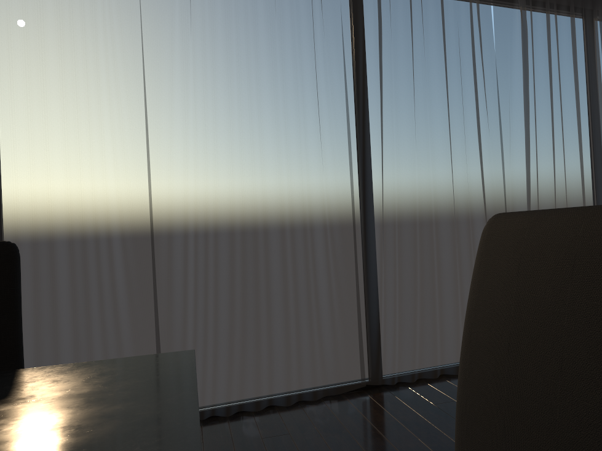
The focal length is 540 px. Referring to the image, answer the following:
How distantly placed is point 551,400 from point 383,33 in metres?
3.04

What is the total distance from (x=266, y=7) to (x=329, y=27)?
384 millimetres

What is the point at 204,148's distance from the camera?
2.89 meters

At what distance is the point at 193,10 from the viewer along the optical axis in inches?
116

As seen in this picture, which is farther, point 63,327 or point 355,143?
point 355,143

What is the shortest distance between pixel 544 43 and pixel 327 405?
2.78 meters

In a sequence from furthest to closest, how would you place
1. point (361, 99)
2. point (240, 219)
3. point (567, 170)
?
point (567, 170) > point (361, 99) > point (240, 219)

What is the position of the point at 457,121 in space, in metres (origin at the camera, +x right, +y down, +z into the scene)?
(1.00, -0.67, 3.38)

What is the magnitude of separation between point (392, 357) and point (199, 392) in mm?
1102

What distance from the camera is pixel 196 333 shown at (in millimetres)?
2888

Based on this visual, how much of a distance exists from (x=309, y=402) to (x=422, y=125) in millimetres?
1774

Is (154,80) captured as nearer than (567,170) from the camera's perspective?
Yes

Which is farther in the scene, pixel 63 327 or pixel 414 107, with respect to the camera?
pixel 414 107

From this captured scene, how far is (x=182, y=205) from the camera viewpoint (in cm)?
282

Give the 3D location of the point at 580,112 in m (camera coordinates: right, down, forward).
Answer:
(1.97, -0.80, 3.61)

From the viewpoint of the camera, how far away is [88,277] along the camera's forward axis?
2.72m

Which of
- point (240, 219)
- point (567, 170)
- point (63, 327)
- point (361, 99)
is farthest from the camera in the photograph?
point (567, 170)

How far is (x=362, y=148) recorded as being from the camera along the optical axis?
3.21 meters

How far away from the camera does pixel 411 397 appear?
297 centimetres

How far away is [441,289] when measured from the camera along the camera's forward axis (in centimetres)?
333

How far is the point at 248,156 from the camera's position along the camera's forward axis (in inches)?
117

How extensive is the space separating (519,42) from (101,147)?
2.68m

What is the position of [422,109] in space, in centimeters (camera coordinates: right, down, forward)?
(76, -72, 329)
